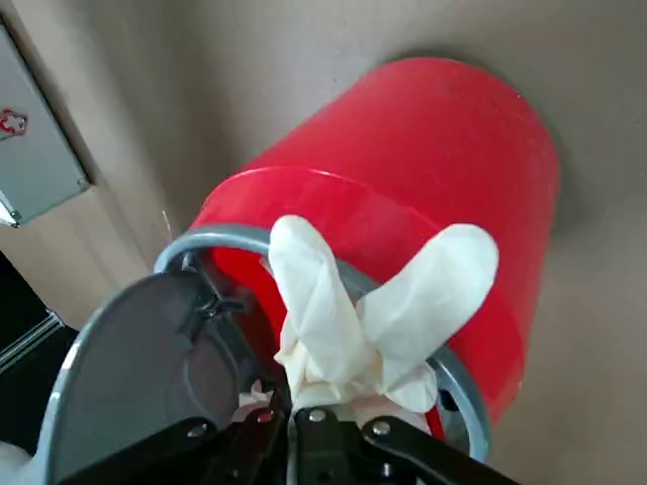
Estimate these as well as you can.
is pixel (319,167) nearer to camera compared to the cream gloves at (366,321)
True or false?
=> false
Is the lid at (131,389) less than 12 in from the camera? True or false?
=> true
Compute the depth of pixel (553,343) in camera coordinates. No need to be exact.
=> The image puts pixel (553,343) at a depth of 14 in.
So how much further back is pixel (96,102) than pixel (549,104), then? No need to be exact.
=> Behind pixel (549,104), at a greater camera distance, sits pixel (96,102), by 9 in.
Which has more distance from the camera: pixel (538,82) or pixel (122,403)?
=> Comparing pixel (538,82) and pixel (122,403), the more distant object is pixel (538,82).
